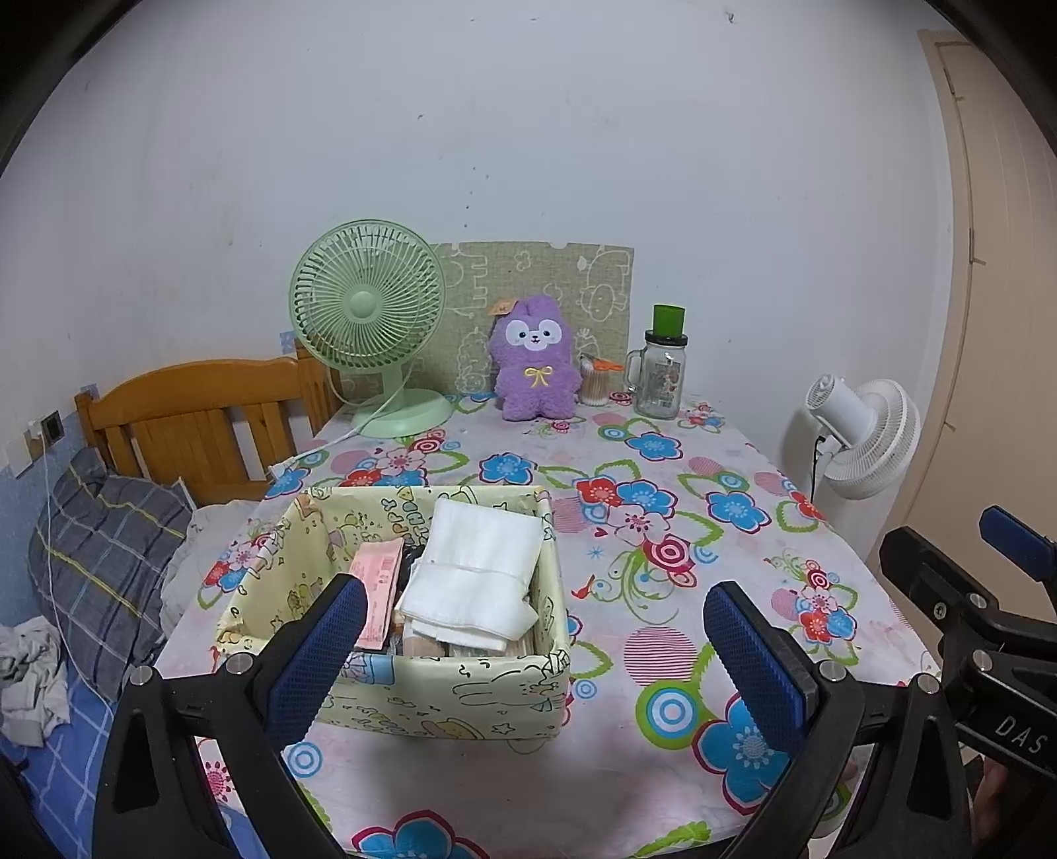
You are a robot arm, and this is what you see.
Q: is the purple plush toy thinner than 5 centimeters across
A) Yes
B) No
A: B
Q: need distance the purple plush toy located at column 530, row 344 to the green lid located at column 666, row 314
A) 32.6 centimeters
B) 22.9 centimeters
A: B
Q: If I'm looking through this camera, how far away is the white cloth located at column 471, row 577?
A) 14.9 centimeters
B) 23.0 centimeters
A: B
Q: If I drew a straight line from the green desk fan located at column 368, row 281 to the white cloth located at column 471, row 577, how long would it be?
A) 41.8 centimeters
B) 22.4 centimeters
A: A
